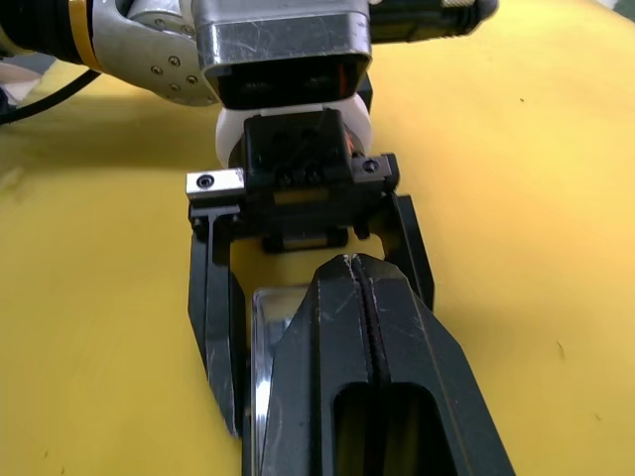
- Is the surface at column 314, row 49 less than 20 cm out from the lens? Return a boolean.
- true
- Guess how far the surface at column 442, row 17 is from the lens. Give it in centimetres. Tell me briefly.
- About 10.5 cm.
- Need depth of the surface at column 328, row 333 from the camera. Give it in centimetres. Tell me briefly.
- It's roughly 6.5 cm from the lens.
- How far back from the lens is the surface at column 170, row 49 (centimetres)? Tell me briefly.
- Depth: 17.4 cm.
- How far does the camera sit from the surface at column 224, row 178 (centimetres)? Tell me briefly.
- Its depth is about 13.2 cm.
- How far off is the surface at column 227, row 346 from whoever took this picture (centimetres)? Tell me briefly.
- It's 11.4 cm away.
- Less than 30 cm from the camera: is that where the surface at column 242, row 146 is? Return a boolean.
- true
